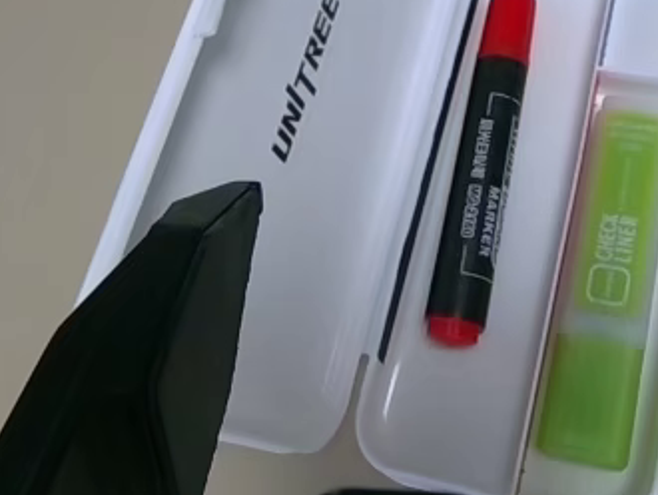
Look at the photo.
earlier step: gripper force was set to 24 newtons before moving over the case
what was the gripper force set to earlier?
it was set to 24 newtons.
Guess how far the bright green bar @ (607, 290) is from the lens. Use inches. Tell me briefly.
Maybe 8.7 inches.
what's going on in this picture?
a black gripper finger is over an open white case that holds a marker and a green item.
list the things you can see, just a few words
marker, green check liner, white case, black gripper finger
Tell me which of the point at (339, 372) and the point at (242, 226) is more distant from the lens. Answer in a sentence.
That would be the point at (339, 372).
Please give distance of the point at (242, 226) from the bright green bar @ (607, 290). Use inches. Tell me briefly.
Approximately 5.6 inches.
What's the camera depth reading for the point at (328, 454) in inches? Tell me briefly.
Estimated at 9.5 inches.
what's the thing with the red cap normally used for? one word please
writing
